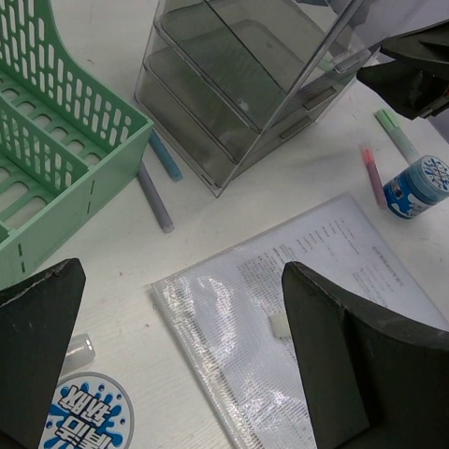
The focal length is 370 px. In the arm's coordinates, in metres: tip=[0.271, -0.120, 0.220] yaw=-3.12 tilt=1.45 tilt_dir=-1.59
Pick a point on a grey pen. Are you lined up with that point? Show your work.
Grey pen: at (162, 217)
Spot straight below the gripper: (109, 366)
Gap right in the picture ≈ 0.034 m
Gap up in the picture ≈ 0.152 m
Picture right, in the arm's axes = (cos(yaw), sin(yaw)) = (cos(-3.12), sin(-3.12)) = (-1.000, -0.022)
Picture up, in the arm's axes = (-sin(yaw), cos(yaw)) = (0.022, -1.000)
Move = gap right × picture right + gap up × picture up = 0.034 × (-1.000, -0.022) + 0.152 × (0.022, -1.000) = (-0.031, -0.153) m
Goal = tip + move = (0.271, -0.120) + (-0.031, -0.153) = (0.240, -0.273) m
Length of the move = √((-0.031)² + (-0.153)²) = 0.156 m
Lined up (within 0.02 m)? 0.156 ≥ 0.02, so no
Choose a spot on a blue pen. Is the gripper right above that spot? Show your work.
Blue pen: at (156, 142)
Spot straight below the gripper: (109, 366)
Gap right in the picture ≈ 0.019 m
Gap up in the picture ≈ 0.250 m
Picture right, in the arm's axes = (cos(yaw), sin(yaw)) = (cos(-3.12), sin(-3.12)) = (-1.000, -0.022)
Picture up, in the arm's axes = (-sin(yaw), cos(yaw)) = (0.022, -1.000)
Move = gap right × picture right + gap up × picture up = 0.019 × (-1.000, -0.022) + 0.250 × (0.022, -1.000) = (-0.013, -0.250) m
Goal = tip + move = (0.271, -0.120) + (-0.013, -0.250) = (0.258, -0.370) m
Length of the move = √((-0.013)² + (-0.250)²) = 0.250 m
Lined up (within 0.02 m)? 0.250 ≥ 0.02, so no
